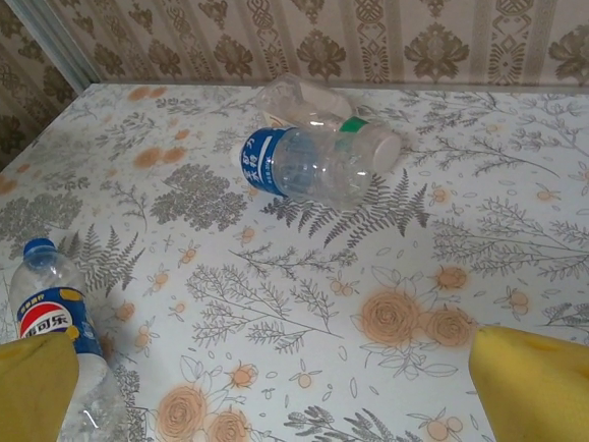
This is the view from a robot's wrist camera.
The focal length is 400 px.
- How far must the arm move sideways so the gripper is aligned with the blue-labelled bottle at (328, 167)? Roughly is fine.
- Around 2 inches to the right.
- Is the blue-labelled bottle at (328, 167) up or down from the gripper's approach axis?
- Move the gripper down.
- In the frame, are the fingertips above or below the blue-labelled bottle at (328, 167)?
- In the frame, the fingertips are below the blue-labelled bottle at (328, 167).
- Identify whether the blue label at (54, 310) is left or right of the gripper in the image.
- Hmm, left.
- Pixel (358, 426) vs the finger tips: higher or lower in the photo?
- In the photo, pixel (358, 426) appears lower than the finger tips.
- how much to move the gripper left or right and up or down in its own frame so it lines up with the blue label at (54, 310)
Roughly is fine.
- The gripper should go 7 inches to the left and 6 inches down.
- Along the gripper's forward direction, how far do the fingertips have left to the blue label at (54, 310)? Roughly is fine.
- It's 7 inches.
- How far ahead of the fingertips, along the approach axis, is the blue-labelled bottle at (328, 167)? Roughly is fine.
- 10 inches from the fingertips.
